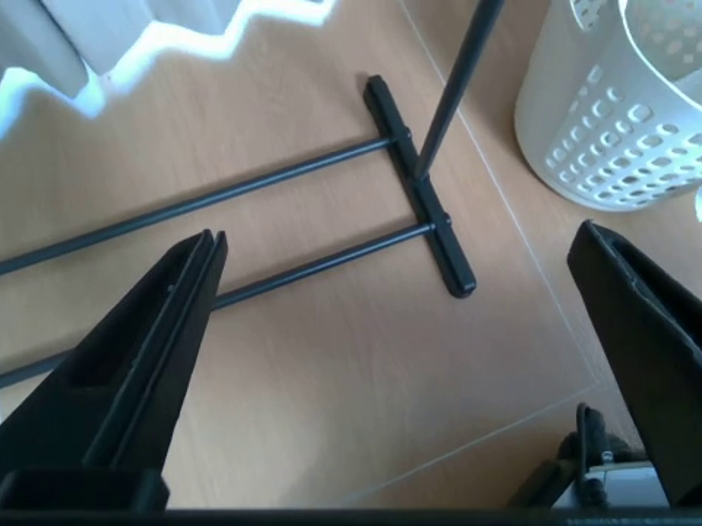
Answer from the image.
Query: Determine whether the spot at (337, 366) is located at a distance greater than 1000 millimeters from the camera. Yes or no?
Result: No
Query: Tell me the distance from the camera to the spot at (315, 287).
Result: The distance from the camera to the spot at (315, 287) comes out to 747 millimeters.
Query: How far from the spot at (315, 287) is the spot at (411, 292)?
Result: Measured in 3D, the distance from the spot at (411, 292) to the spot at (315, 287) is 151 millimeters.
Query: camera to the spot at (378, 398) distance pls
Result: The z-distance from the camera to the spot at (378, 398) is 706 millimeters.
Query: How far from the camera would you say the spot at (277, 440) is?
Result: The spot at (277, 440) has a depth from the camera of 684 millimeters.
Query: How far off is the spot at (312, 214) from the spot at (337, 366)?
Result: The spot at (312, 214) lies at a distance from the spot at (337, 366) of about 246 millimeters.
